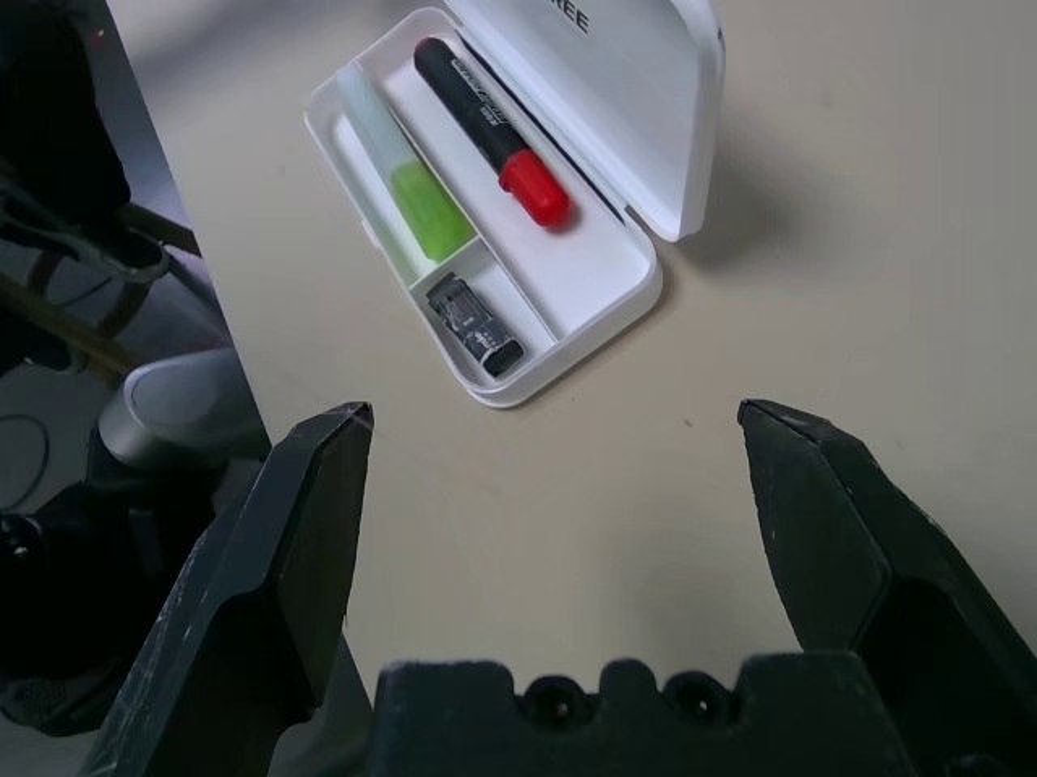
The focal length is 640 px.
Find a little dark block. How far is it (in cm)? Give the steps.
Position in the image: (473, 326)
Edge pixels: (458, 341), (491, 310)
Size in the image = √((491 - 458)² + (341 - 310)²) = 45 px
Physical size ≈ 1.7 cm
Distance from the camera = focal length · physical size / size in the image = 640 · 1.7 / 45 = 24.2 cm
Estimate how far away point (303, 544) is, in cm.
8.7
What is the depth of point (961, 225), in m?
0.201
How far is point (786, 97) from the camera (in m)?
0.241
